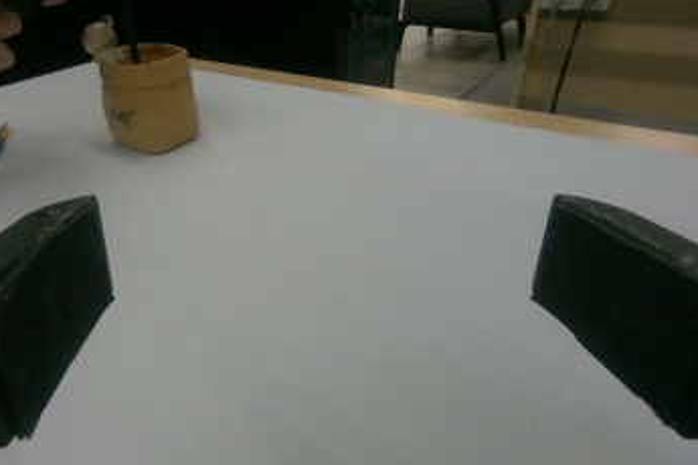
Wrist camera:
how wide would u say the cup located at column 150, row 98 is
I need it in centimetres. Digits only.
7.8

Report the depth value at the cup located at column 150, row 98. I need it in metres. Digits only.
0.355

